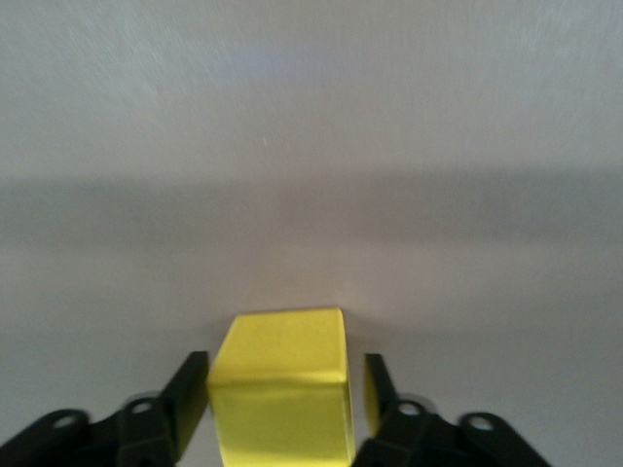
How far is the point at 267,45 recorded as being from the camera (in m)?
0.14

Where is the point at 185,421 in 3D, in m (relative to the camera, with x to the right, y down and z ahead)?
(-0.044, 0.064, 0.127)

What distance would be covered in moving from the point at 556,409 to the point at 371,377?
114 mm

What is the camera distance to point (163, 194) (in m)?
0.16

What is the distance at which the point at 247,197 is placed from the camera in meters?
0.16

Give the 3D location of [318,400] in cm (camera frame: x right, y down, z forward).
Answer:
(0.2, 5.7, 13.0)

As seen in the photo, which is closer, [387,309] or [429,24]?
[429,24]

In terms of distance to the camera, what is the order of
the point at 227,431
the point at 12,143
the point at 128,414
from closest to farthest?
the point at 128,414 → the point at 227,431 → the point at 12,143

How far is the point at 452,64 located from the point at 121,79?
127mm

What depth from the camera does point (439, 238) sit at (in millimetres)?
160

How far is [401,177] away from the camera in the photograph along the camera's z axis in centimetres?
15.3

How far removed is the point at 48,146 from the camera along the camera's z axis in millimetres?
155

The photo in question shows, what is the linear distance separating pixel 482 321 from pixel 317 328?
0.249ft

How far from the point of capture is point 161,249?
16.6 centimetres

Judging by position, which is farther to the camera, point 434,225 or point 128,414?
point 434,225

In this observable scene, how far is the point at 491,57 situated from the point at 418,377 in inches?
5.56

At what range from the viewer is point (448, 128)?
0.482ft

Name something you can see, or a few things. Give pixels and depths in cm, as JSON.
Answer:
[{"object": "block", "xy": [280, 389], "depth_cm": 13.0}]
